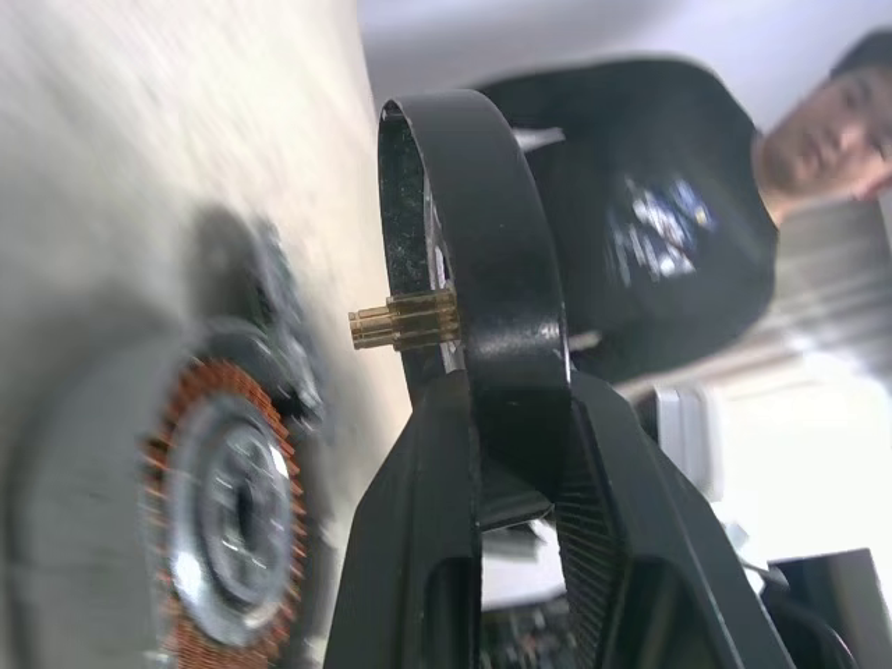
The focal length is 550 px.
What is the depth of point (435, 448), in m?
0.071
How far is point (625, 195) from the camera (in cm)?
86.7
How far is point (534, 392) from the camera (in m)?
0.075
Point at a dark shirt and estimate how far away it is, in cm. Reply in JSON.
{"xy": [661, 223], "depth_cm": 86.9}
